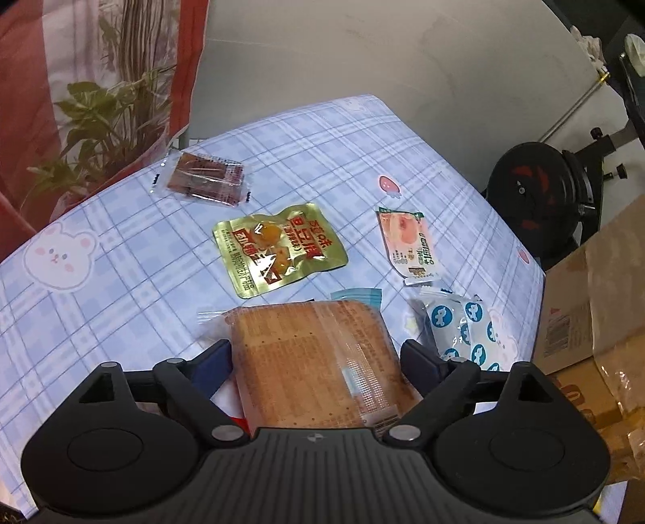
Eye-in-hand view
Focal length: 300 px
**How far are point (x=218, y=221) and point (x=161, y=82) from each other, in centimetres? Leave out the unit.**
44.1

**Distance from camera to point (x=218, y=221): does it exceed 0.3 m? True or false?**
false

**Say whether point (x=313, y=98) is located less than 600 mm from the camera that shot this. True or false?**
false

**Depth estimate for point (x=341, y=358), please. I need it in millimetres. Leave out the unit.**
129

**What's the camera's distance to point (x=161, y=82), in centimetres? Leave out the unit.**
41.6

